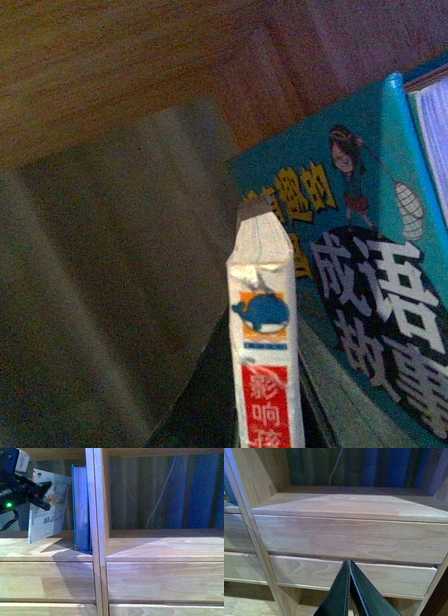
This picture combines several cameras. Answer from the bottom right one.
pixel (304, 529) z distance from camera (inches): 16
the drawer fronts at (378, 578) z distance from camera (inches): 19
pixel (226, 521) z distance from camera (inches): 17
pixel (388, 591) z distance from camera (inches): 20
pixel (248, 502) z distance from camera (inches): 15
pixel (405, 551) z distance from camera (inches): 16
